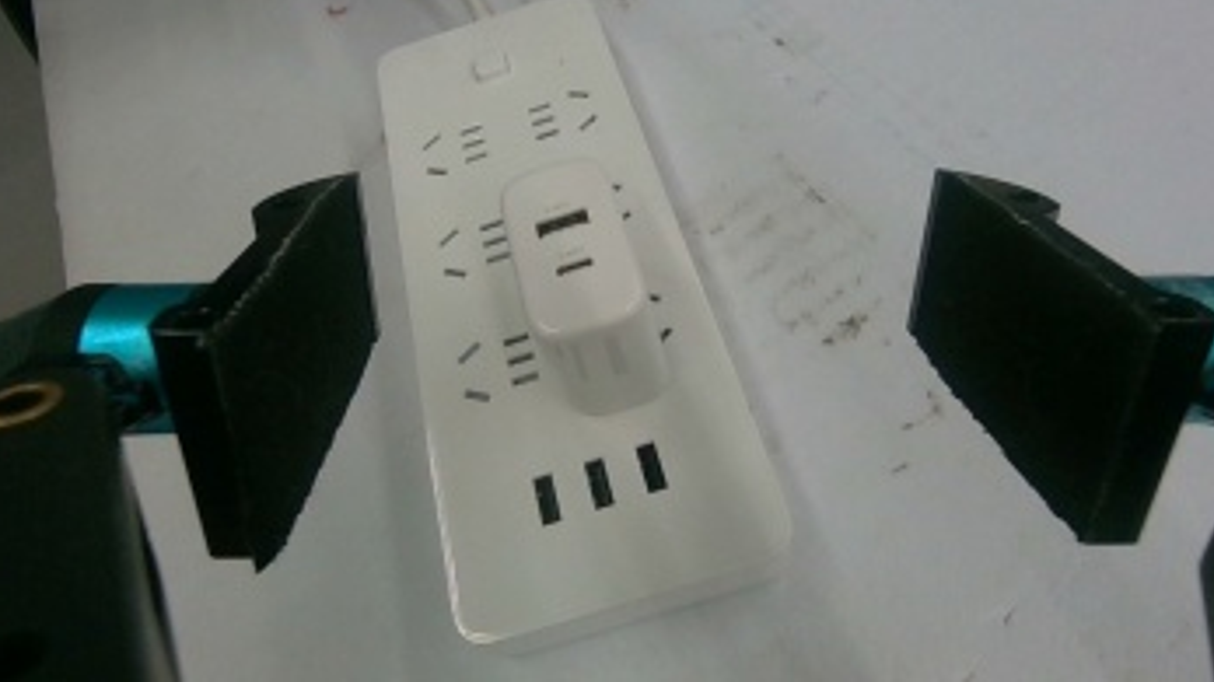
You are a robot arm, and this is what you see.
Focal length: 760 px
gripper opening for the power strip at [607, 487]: 8.5 cm
